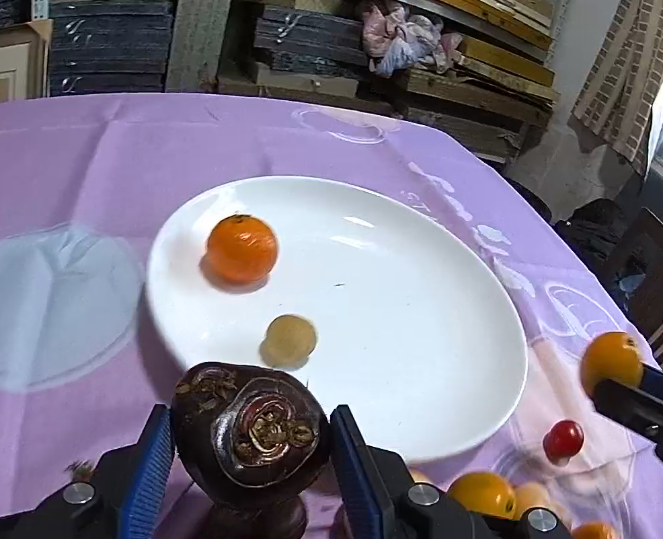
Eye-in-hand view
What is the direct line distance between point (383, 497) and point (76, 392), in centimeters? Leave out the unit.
18.0
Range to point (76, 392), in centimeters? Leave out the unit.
18.0
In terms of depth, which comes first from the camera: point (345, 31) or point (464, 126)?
point (345, 31)
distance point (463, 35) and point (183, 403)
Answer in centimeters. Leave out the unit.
158.7
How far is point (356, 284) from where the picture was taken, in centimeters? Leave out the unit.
30.5
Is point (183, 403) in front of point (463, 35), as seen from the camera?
yes
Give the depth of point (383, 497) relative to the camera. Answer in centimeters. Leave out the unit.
7.5
